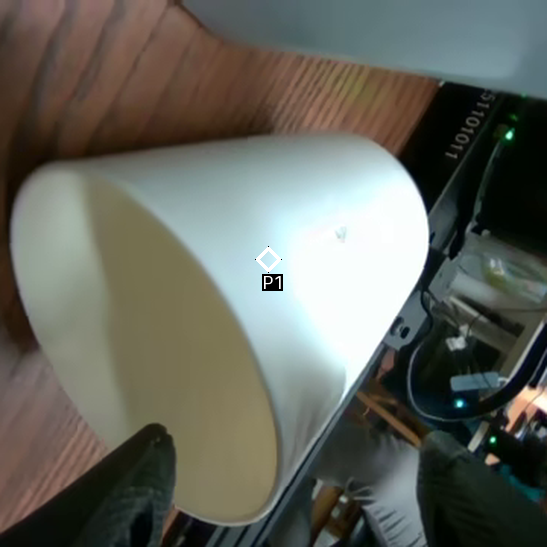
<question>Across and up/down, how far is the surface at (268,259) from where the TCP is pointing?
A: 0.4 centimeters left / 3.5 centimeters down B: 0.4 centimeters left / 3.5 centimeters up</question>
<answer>B: 0.4 centimeters left / 3.5 centimeters up</answer>
